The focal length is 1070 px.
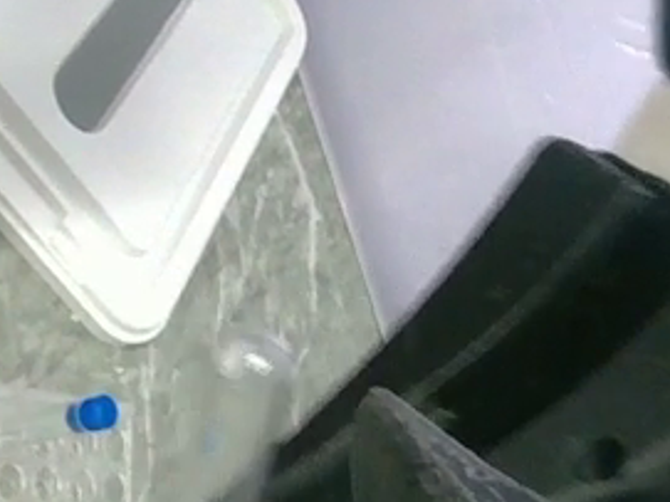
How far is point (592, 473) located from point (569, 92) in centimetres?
52.6

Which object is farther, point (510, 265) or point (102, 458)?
point (102, 458)

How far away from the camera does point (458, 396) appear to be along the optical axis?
7.78 inches

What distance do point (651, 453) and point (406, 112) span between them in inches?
22.49

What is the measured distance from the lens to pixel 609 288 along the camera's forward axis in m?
0.206

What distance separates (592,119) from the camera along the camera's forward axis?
26.68 inches

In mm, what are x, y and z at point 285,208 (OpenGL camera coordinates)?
(-32, 25, -655)

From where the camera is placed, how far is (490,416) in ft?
0.660

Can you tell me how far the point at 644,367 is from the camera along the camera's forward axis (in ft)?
0.605

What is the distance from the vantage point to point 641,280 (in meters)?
0.205

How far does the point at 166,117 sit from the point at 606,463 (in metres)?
0.407

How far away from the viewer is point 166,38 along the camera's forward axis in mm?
567

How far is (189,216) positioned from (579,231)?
371 mm

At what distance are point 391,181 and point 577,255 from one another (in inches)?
21.87

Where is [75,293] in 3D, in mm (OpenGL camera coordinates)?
(-120, -19, -481)

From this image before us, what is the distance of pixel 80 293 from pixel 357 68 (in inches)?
12.90

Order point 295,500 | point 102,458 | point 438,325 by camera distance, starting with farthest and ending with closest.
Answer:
1. point 102,458
2. point 438,325
3. point 295,500

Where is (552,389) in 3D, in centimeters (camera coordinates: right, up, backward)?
(3.9, -2.6, -20.5)

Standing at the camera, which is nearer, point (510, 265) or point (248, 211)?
point (510, 265)

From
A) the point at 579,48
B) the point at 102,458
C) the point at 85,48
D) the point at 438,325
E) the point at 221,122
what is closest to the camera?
the point at 438,325

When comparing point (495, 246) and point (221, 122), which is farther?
point (221, 122)

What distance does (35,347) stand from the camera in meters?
0.465

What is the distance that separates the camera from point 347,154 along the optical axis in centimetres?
76.6
